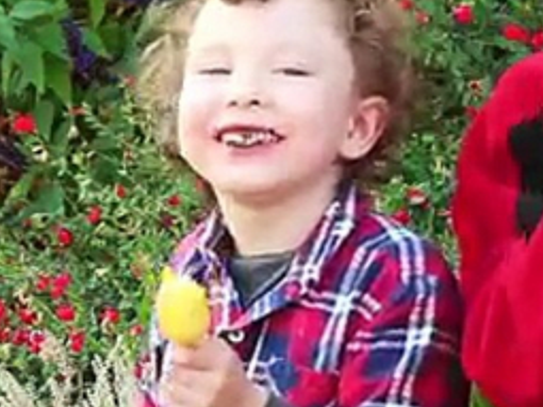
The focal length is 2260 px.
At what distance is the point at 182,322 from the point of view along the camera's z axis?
2.26 meters

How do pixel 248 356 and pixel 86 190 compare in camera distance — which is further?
pixel 86 190

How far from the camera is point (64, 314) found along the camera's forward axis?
4.02 m

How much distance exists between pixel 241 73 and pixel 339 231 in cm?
21

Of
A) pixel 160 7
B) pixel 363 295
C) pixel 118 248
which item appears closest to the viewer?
pixel 363 295

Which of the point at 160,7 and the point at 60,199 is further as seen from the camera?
the point at 60,199

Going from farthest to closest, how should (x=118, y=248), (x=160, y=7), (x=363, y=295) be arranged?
1. (x=118, y=248)
2. (x=160, y=7)
3. (x=363, y=295)

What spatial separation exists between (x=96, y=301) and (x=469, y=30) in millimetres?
835

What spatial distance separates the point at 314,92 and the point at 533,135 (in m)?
0.26

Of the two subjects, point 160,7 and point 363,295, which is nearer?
point 363,295

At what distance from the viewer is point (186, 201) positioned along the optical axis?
3.87m

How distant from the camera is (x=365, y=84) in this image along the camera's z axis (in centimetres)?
265

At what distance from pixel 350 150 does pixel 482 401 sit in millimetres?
696

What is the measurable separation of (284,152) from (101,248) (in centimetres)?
172

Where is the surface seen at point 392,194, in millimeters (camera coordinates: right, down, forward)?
(196, -14, 3642)

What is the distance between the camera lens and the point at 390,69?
8.83 ft

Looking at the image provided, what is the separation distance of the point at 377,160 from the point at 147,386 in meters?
0.41

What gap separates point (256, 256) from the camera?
2.64m

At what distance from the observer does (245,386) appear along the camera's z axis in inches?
90.9

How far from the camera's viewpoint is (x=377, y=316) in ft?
8.29

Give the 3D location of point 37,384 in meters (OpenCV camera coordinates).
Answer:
(-0.41, 0.32, 4.01)

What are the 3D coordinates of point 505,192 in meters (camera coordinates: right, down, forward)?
(0.27, -0.01, 2.58)

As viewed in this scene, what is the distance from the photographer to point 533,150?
2.56 m
